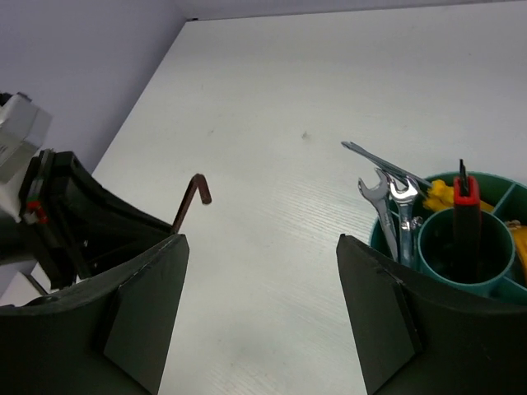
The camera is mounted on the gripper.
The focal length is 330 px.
<question>Does the silver wrench seen at 375,195 fall outside a 78 mm radius around the gripper's fingertips? Return a boolean.</question>
<answer>true</answer>
<question>Going by the photo, to move the round teal plastic tub seen at 500,192 to where the silver wrench seen at 375,195 is, would you go right or left?</question>
<answer>left</answer>
